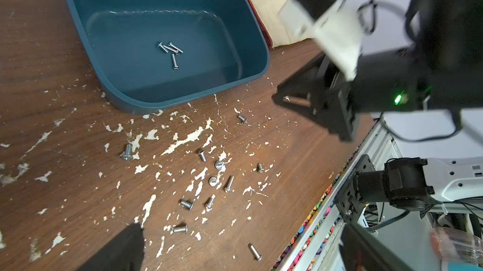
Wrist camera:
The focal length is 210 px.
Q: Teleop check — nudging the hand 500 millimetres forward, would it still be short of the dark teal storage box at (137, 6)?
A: No.
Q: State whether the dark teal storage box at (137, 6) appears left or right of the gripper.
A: Left.
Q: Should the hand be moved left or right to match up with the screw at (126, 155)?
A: Left.
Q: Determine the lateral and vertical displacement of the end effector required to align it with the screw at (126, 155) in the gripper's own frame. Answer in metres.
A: Left by 0.130 metres / down by 0.055 metres.
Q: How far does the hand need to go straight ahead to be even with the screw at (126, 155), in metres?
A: ~0.129 metres.
